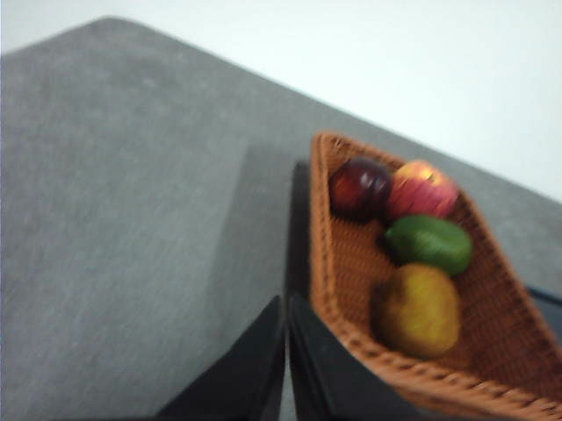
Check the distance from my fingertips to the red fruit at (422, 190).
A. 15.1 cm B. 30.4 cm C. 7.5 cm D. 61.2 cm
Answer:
B
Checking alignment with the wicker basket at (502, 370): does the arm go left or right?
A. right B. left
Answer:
A
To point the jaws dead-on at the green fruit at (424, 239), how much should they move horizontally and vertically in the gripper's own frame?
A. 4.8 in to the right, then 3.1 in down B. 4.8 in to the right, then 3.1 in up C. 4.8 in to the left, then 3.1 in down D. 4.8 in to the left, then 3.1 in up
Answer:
A
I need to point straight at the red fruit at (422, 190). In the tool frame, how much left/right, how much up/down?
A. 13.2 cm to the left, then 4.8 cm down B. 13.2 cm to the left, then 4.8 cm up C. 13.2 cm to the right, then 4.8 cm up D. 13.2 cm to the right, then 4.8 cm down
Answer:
D
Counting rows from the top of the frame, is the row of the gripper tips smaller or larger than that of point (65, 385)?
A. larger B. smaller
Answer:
B
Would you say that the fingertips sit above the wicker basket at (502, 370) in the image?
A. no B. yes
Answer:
B
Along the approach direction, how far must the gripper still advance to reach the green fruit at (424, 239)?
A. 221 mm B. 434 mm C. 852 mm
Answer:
A
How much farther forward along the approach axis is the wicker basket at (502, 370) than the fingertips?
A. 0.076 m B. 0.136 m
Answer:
B
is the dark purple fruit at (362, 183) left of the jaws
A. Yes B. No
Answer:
B
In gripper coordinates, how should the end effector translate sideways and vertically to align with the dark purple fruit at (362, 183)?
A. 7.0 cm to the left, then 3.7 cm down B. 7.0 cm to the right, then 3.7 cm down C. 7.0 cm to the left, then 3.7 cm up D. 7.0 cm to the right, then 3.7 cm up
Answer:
B
